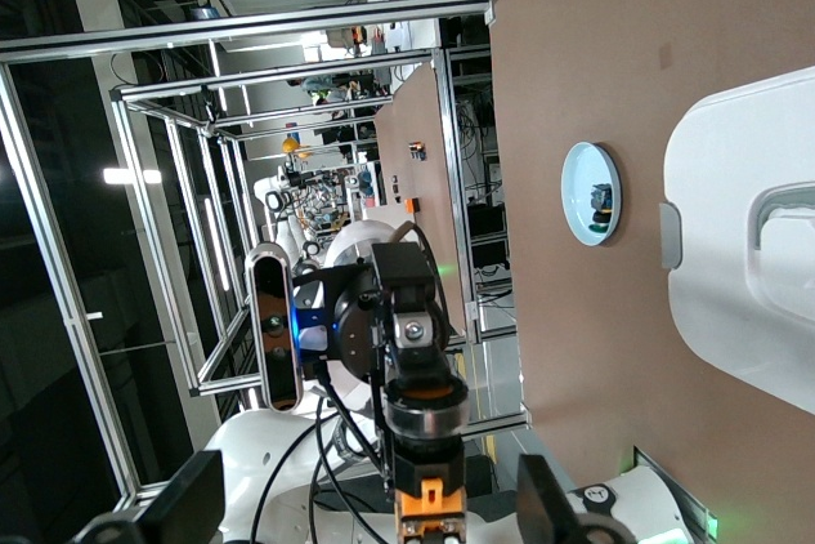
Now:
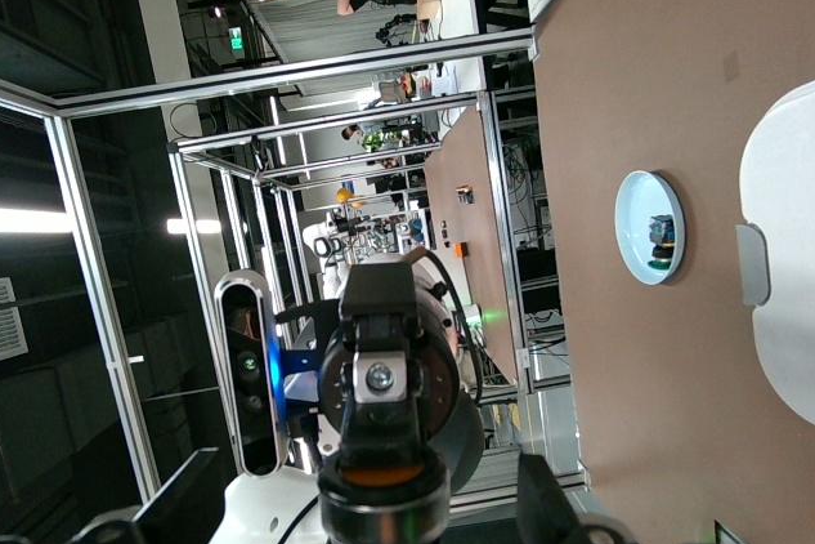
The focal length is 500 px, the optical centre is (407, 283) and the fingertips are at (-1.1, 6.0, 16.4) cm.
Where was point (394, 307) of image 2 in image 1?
[418, 280]
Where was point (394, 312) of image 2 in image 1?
[418, 284]
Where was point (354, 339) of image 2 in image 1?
[390, 304]
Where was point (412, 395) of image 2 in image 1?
[435, 342]
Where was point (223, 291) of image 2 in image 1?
[254, 263]
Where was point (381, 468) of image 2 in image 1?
[425, 388]
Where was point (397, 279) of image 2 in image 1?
[416, 257]
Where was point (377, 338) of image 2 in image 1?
[408, 303]
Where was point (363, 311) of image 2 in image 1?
[397, 283]
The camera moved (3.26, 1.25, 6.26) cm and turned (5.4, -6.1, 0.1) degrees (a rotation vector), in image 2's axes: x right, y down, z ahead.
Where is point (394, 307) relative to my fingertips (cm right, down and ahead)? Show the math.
Same point in image 1: (418, 280)
Lens distortion: small
With the camera's turn undone = (418, 280) rotated by (-5.4, 6.1, -0.1) degrees = (472, 327)
Parallax in x = 472 - 394 = 78 px
Pixels from centre = 472 - 407 = 65 px
Depth = (focal length * move right - pixels from centre * move ahead) / parallax = (500 * 3.26 - 65 * 6.26) / 78 = (1630 - 406.9) / 78 = 1223.1 / 78 = 15.7 cm
Right of the camera = (x - centre x) * depth / focal length = (394 - 407) * 15.7 / 500 = -0.4 cm
Down from the camera = (y - centre y) * depth / focal length = (307 - 283) * 15.7 / 500 = 0.8 cm
From the fingertips = (right, down, depth) - fingertips = (-0.4, 0.8, 15.7) - (-1.1, 6.0, 16.4) = (0.7, -5.2, -0.7) cm
Between the fingers? no
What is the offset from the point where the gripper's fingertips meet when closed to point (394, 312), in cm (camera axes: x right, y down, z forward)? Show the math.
Same point in image 1: (418, 284)
Lens distortion: small
With the camera's turn undone = (418, 284) rotated by (-5.4, 6.1, -0.1) degrees = (472, 331)
Parallax in x = 472 - 394 = 78 px
Pixels from centre = 472 - 407 = 65 px
Depth = (focal length * move right - pixels from centre * move ahead) / parallax = (500 * 3.26 - 65 * 6.26) / 78 = (1630 - 406.9) / 78 = 1223.1 / 78 = 15.7 cm
Right of the camera = (x - centre x) * depth / focal length = (394 - 407) * 15.7 / 500 = -0.4 cm
Down from the camera = (y - centre y) * depth / focal length = (312 - 283) * 15.7 / 500 = 0.9 cm
From the fingertips = (right, down, depth) - fingertips = (-0.4, 0.9, 15.7) - (-1.1, 6.0, 16.4) = (0.7, -5.1, -0.7) cm
Between the fingers? no
